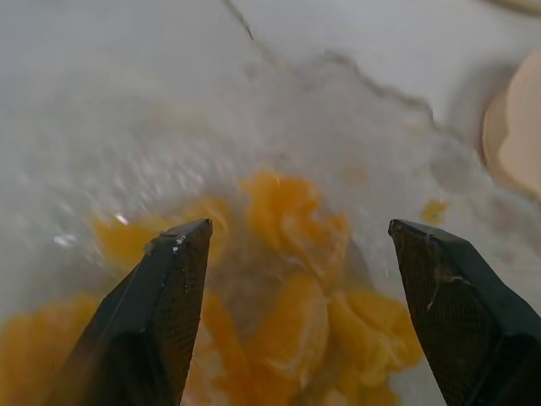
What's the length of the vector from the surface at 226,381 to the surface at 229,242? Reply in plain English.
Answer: About 48 millimetres apart.
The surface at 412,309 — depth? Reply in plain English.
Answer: About 90 millimetres from the camera.
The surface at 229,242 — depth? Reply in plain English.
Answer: Around 128 millimetres.
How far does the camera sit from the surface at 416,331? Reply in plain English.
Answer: Looks like 86 millimetres.
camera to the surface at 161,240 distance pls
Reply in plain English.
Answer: About 79 millimetres from the camera.
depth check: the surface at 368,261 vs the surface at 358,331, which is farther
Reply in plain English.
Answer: The surface at 368,261 is further away.
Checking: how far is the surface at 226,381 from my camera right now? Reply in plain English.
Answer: Roughly 102 millimetres from the viewpoint.
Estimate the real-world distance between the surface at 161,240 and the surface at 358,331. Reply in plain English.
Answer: Approximately 74 millimetres.
